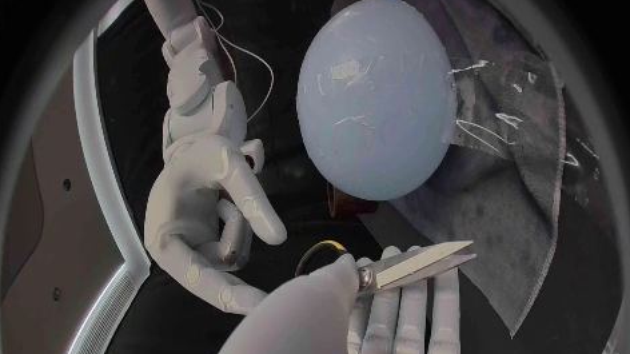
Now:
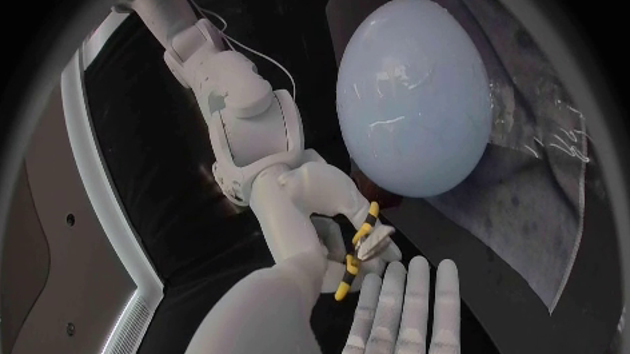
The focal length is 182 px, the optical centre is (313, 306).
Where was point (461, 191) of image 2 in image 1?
[427, 200]
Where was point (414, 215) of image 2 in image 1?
[386, 223]
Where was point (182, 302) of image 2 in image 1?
[166, 283]
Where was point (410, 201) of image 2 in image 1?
[384, 208]
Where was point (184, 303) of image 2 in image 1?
[169, 284]
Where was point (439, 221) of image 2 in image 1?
[407, 230]
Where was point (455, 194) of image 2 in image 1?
[422, 202]
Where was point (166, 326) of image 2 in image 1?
[148, 304]
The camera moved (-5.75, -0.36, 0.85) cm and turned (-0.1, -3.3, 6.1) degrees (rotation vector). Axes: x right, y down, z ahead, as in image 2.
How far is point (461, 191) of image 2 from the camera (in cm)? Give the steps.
Same point in image 1: (427, 200)
Lens distortion: too large to triangulate
Depth ≈ 19.7 cm
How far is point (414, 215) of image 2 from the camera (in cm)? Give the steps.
Same point in image 1: (386, 223)
Lens distortion: too large to triangulate
Depth ≈ 34.5 cm
